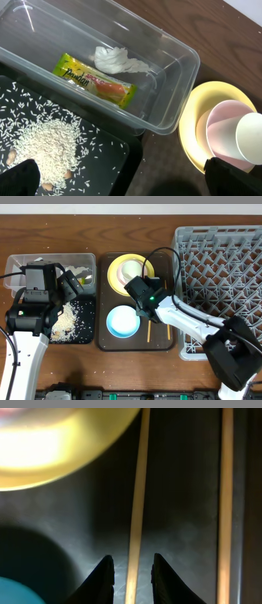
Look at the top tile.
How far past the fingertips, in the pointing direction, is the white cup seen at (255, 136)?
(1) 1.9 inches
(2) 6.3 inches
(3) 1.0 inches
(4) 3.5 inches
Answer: (2) 6.3 inches
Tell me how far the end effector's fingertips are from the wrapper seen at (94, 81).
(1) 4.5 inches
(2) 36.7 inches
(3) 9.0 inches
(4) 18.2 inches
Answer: (3) 9.0 inches
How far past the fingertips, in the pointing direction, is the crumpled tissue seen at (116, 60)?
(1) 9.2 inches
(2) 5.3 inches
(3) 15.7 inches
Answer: (1) 9.2 inches
